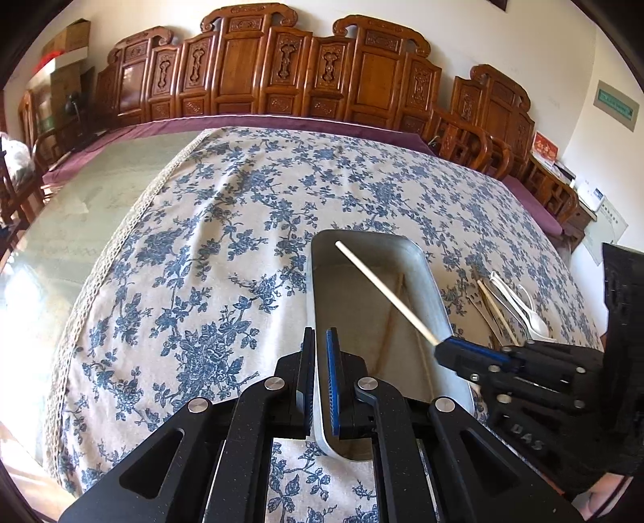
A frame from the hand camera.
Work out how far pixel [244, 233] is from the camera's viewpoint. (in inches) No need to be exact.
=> 12 in.
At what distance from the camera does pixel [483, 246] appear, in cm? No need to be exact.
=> 38 cm.
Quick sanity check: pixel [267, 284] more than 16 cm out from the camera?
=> Yes.
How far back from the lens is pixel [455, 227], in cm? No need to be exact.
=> 40 cm.
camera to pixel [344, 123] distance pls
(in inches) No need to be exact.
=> 42 in.
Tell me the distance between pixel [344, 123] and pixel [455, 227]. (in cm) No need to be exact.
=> 95 cm.
